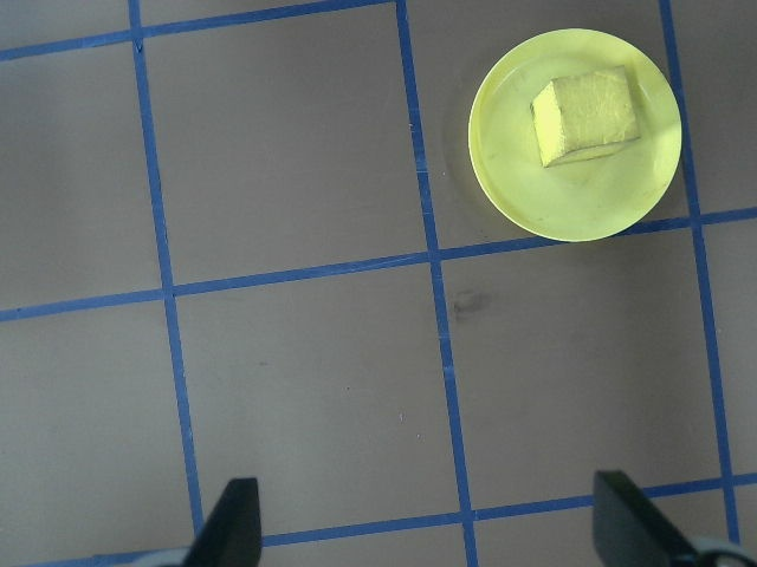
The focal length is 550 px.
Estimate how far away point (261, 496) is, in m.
0.503
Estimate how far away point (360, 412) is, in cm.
50.1
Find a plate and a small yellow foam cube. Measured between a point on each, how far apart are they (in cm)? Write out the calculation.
Plate: pixel (589, 200), depth ≈ 49.2 cm
Small yellow foam cube: pixel (584, 117), depth ≈ 44.8 cm
Offset in the image plane ≈ 6.5 cm
Depth offset = 49.2 − 44.8 = 4.4 cm
Total distance = √(offset in the image plane² + depth offset²) = √(6.5² + 4.4²) = 7.8 cm
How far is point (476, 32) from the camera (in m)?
0.494
